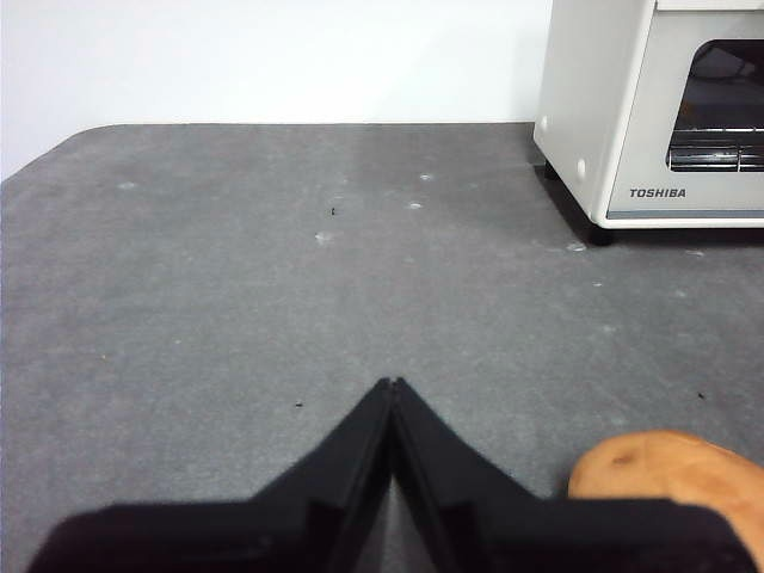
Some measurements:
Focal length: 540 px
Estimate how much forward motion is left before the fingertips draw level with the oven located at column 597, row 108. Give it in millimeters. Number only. 320
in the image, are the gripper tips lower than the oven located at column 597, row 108 yes
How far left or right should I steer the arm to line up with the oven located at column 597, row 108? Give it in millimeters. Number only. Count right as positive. 152
